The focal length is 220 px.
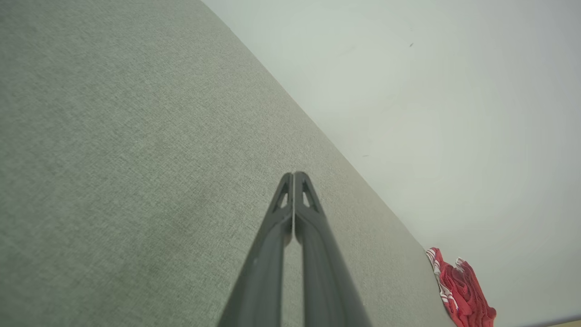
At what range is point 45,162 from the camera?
0.386 ft

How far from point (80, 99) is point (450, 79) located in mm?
695

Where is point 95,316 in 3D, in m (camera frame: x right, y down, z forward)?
(-0.098, 0.072, 0.105)

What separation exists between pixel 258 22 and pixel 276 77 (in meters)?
0.14

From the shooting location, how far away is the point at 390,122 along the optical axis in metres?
0.62

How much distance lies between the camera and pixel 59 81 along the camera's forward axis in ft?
0.47

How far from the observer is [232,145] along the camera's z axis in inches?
9.02

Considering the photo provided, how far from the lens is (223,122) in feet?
0.78

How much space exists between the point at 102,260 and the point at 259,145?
17.8 cm

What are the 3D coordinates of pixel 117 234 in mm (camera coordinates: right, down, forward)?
(-104, 37, 130)

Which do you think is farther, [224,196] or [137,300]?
[224,196]

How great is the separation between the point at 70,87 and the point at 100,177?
71 millimetres

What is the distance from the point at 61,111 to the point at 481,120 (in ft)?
2.62

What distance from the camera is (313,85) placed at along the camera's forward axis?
0.60m

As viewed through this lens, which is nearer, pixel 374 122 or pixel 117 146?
pixel 117 146

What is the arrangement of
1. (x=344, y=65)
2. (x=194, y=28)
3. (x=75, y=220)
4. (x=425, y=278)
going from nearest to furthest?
(x=75, y=220), (x=194, y=28), (x=425, y=278), (x=344, y=65)

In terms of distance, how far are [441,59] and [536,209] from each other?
0.60 meters

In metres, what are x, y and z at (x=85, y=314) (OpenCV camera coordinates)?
(-0.101, 0.070, 0.102)

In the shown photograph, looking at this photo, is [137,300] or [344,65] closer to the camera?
[137,300]

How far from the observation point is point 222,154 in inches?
8.40

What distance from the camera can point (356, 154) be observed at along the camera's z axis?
0.69 meters

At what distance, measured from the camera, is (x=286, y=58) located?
57.1cm

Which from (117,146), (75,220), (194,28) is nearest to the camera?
(75,220)
